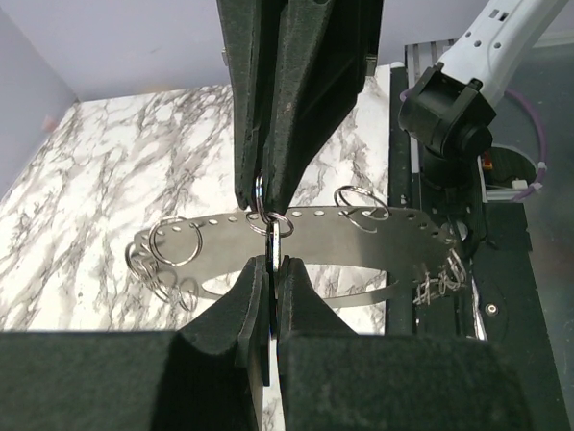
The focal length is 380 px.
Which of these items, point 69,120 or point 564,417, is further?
point 69,120

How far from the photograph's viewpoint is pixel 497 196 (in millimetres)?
455

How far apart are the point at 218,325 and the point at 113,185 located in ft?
2.105

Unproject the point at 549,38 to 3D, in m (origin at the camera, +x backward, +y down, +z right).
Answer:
(-0.587, -0.281, 0.418)

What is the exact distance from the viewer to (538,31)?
1.154 feet

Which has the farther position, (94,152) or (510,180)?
(94,152)

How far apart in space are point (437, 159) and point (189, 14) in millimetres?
527

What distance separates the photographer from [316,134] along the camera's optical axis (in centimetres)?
16.1

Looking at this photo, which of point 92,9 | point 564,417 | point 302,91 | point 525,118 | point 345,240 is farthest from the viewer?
point 92,9

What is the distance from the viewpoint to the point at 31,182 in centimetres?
72.6

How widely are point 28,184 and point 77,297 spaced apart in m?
0.331

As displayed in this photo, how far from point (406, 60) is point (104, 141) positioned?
0.590 meters

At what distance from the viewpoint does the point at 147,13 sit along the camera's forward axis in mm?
698

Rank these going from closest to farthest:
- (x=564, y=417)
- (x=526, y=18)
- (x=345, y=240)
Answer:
1. (x=345, y=240)
2. (x=564, y=417)
3. (x=526, y=18)

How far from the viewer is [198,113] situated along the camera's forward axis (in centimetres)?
71.7

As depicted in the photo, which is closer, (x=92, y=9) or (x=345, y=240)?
(x=345, y=240)

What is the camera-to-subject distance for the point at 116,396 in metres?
0.031

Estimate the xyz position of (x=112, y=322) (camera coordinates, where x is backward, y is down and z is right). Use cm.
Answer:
(-48.8, 13.9, -22.5)

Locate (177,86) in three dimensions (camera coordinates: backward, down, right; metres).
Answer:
(-0.820, -0.280, -0.237)

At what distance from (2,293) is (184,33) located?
21.27 inches

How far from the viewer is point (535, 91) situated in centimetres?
53.6

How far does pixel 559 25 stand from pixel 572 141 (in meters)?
0.238

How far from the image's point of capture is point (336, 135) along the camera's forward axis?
588 mm
